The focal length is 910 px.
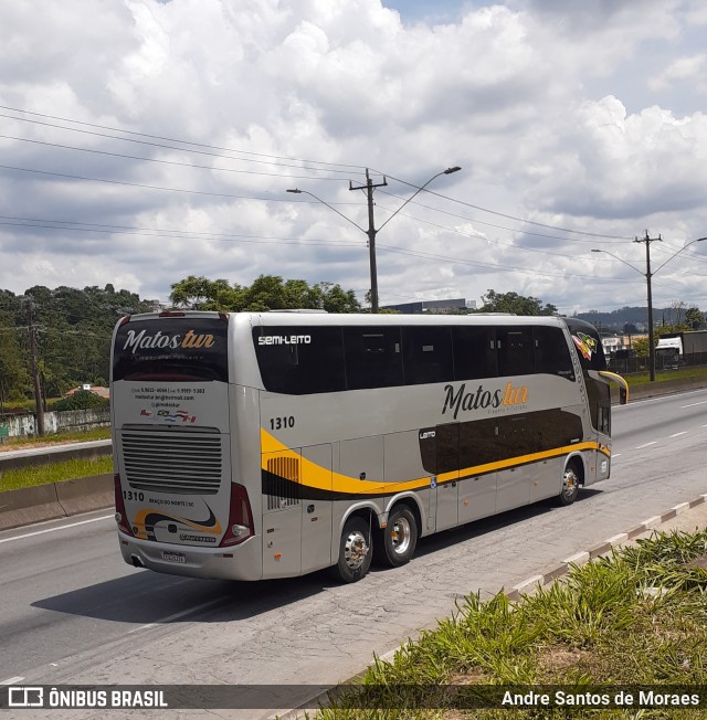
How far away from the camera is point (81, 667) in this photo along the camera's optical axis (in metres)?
9.01

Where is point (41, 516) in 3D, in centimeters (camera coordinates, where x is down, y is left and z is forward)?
(318, 635, 1848)

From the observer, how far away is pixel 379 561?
1289cm

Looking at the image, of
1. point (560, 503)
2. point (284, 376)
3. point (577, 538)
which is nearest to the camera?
point (284, 376)

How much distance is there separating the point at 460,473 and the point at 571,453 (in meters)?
4.28

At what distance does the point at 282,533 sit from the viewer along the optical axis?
10961 millimetres

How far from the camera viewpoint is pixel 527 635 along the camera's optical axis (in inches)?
311

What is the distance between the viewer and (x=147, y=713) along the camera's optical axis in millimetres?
7793

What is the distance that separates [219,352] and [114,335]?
183 cm

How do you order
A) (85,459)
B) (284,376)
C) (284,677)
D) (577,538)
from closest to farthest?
(284,677)
(284,376)
(577,538)
(85,459)

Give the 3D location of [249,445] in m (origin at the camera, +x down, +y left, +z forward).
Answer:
(1.00, 1.22, 10.59)

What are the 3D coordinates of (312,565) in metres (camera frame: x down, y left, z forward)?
(2.58, 0.52, 11.38)

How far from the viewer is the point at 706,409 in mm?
40312

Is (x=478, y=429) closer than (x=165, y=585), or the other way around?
(x=165, y=585)

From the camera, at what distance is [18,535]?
56.0 ft

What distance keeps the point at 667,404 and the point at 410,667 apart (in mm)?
39426

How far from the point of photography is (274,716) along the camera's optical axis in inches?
290

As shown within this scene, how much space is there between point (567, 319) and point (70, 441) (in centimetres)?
3497

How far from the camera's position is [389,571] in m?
12.8

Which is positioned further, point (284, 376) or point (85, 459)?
point (85, 459)

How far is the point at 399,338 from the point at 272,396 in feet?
9.31

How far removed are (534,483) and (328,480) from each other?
5.98 m

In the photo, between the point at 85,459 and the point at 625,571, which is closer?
the point at 625,571
